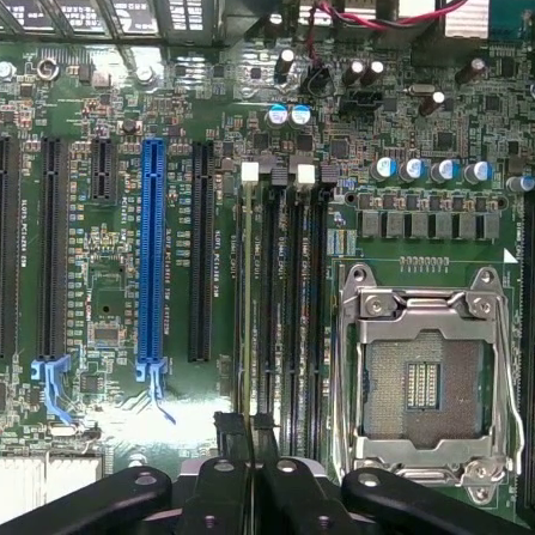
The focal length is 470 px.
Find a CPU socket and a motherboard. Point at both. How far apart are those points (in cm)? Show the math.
CPU socket: at (421, 364), depth ≈ 20.4 cm
Motherboard: at (156, 238), depth ≈ 19.9 cm
Offset in the image plane ≈ 12.7 cm
Depth offset = 20.4 − 19.9 = 0.5 cm
Distance = √(offset in the image plane² + depth offset²) = √(12.7² + 0.5²) = 12.7 cm
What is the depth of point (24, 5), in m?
0.17
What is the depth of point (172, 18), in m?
0.18
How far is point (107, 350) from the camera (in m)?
0.20
